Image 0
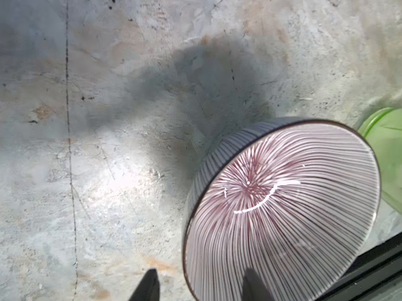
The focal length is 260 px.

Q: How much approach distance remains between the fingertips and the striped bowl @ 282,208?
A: about 7.1 centimeters
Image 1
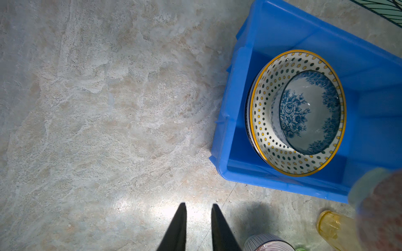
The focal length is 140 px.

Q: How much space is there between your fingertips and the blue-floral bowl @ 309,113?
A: about 26.4 centimeters
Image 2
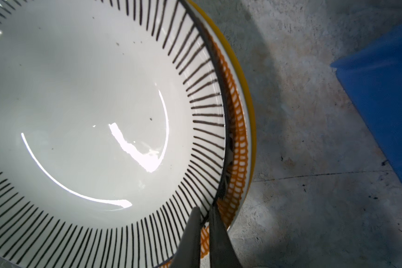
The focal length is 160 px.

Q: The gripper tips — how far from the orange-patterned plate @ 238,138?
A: about 5.0 centimeters
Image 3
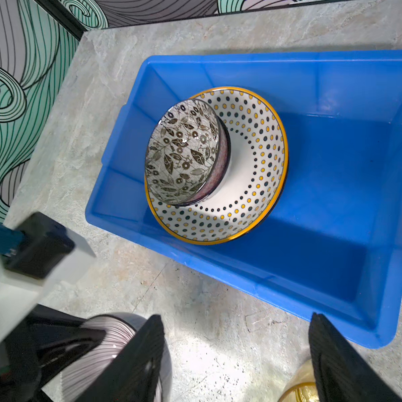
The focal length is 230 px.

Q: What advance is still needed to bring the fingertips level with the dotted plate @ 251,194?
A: about 20.4 centimeters
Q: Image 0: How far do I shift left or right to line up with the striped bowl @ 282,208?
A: 5.7 centimeters right
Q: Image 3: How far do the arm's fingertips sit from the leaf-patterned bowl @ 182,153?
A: about 25.4 centimeters
